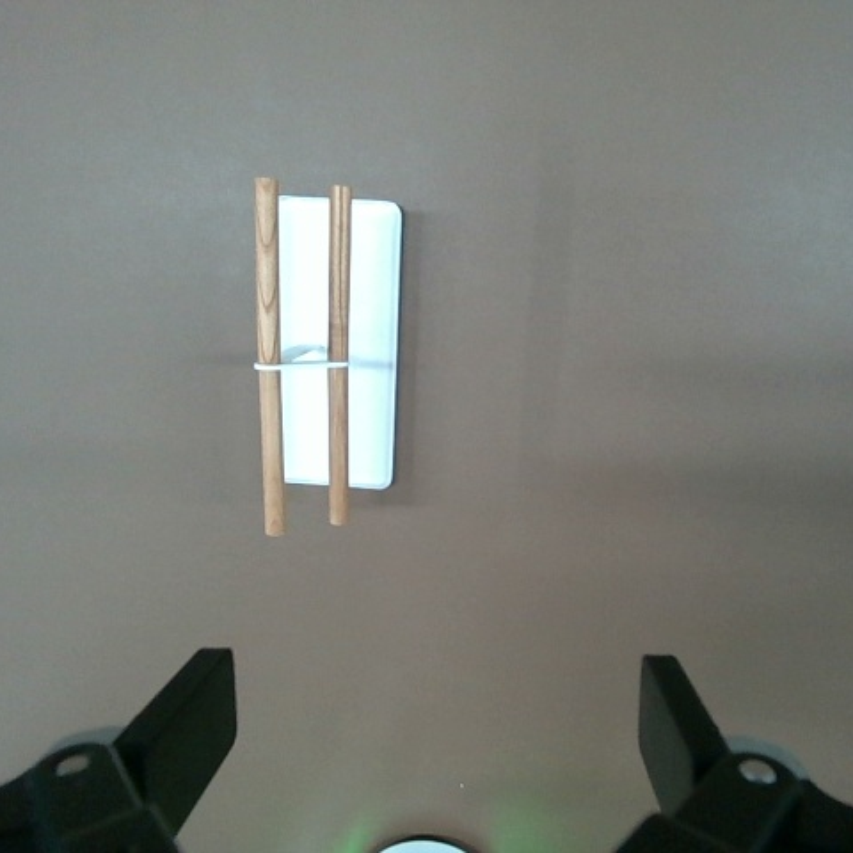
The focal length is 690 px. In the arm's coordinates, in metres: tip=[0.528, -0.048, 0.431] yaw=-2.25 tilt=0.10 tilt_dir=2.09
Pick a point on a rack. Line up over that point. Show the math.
Rack: at (333, 347)
Going straight down, the gripper lands at: (488, 413)
Error right in the image ≈ -0.105 m
Error up in the image ≈ 0.065 m
Image right, in the arm's axes = (cos(yaw), sin(yaw)) = (cos(-2.25), sin(-2.25)) = (-0.628, -0.778)
Image up, in the arm's axes = (-sin(yaw), cos(yaw)) = (0.778, -0.628)
Move = error right · image right + error up · image up = -0.105 · (-0.628, -0.778) + 0.065 · (0.778, -0.628) = (0.117, 0.041) m
New position = tip + move = (0.528, -0.048) + (0.117, 0.041) = (0.645, -0.007) m
Distance to move = √(0.117² + 0.041²) = 0.124 m
Lined up before the move (within 0.02 m)? 0.124 ≥ 0.02, so no
